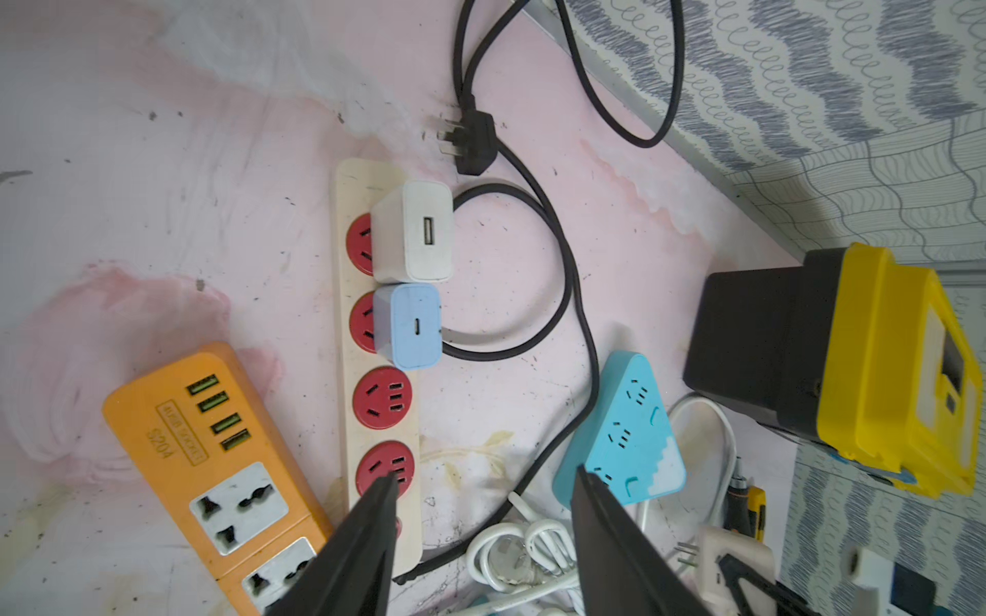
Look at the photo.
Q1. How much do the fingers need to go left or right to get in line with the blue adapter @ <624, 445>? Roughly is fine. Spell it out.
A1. five inches right

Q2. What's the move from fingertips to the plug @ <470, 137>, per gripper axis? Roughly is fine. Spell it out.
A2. zero inches left / three inches up / eight inches forward

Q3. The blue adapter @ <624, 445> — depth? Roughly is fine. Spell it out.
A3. twelve inches

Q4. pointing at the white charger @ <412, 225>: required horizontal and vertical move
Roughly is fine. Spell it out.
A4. one inch left / two inches up

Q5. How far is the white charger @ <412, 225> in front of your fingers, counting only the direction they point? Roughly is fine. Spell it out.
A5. four inches

